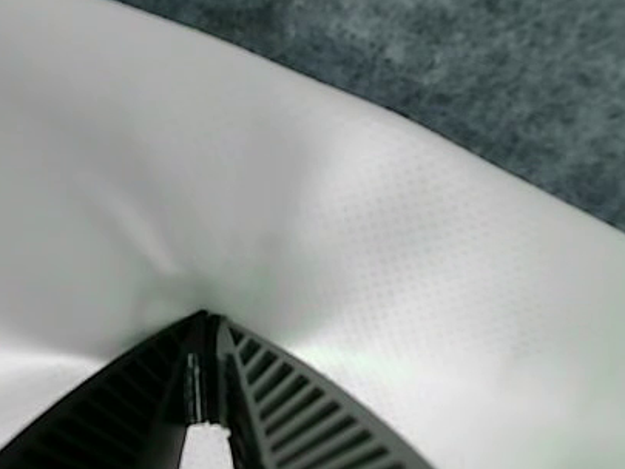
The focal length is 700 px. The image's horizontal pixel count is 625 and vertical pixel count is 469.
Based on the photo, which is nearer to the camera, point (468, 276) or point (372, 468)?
point (372, 468)

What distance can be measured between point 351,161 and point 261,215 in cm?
2.0

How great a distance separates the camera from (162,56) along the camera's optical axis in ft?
0.405

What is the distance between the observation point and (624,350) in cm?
15.3

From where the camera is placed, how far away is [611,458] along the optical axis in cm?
16.7

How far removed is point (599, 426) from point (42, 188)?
0.129 meters

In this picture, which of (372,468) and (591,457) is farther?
(591,457)

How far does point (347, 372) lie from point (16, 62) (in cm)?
9.1

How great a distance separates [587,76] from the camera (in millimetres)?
116

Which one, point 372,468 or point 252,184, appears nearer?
point 372,468

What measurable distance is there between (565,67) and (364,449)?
0.067 meters

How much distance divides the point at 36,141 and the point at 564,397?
0.397ft

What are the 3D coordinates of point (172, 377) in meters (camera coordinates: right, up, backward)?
(-0.024, -0.025, -0.119)

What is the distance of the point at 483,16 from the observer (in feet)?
0.364

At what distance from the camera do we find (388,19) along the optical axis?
0.112 m

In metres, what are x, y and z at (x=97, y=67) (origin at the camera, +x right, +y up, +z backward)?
(-0.039, 0.030, -0.124)

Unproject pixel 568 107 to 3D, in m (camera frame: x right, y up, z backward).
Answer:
(0.041, 0.021, -0.119)

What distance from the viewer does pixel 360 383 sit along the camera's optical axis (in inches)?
6.01

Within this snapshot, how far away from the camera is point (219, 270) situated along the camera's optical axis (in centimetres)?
14.0

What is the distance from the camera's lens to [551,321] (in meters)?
0.149

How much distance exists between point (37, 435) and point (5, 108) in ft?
0.203
